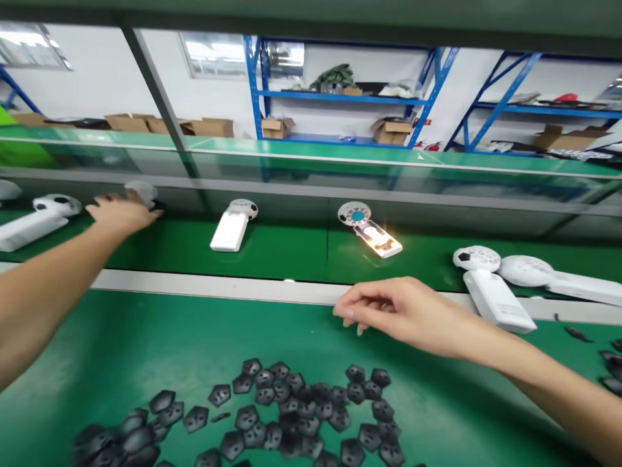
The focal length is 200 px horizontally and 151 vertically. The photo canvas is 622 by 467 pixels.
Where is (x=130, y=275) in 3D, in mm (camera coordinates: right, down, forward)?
(-272, 84, 306)

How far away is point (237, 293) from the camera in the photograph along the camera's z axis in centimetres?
29.2

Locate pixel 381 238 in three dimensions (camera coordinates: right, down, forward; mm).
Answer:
(135, 11, 384)

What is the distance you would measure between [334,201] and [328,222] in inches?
4.92

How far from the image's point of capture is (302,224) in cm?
46.6

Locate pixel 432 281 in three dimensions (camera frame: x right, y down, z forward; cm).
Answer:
(22.3, 11.7, 37.2)

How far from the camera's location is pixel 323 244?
40.4cm

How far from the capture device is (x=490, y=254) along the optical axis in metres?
0.33

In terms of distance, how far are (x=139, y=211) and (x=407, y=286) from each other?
451mm

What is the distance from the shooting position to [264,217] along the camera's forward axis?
0.50 m

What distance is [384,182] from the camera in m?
2.81

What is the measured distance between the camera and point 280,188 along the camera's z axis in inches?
27.08

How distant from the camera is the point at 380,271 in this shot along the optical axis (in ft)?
1.23

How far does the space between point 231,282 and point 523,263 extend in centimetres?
45.8

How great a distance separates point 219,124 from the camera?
98.40 inches
